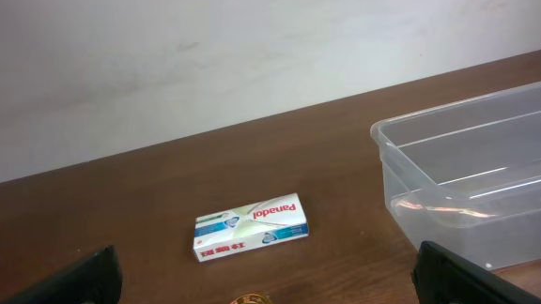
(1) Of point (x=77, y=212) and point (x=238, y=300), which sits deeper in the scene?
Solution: point (x=77, y=212)
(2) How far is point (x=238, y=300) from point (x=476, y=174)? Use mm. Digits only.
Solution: 299
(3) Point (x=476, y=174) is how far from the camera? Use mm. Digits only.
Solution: 345
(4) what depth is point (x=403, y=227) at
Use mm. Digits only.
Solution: 309
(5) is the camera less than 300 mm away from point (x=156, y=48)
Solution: No
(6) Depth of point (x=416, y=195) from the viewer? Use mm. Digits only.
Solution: 249
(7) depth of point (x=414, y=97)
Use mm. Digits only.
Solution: 576
